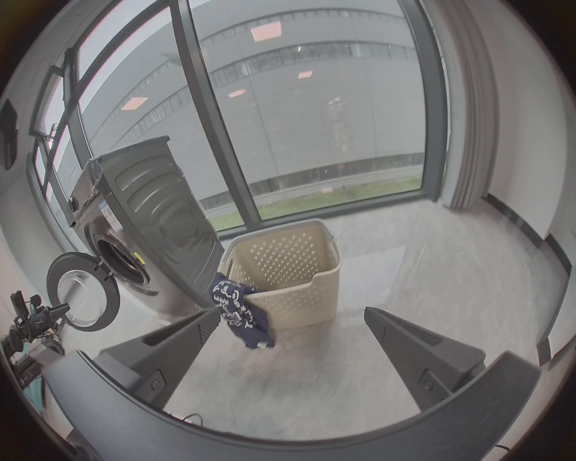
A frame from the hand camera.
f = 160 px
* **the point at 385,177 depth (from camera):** 41.8 in.
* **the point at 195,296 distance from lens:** 22.8 in.
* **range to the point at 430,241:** 28.4 in.
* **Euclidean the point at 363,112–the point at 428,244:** 36.1 in.
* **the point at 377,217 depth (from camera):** 40.6 in.
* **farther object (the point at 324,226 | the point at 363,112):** The point at 363,112.
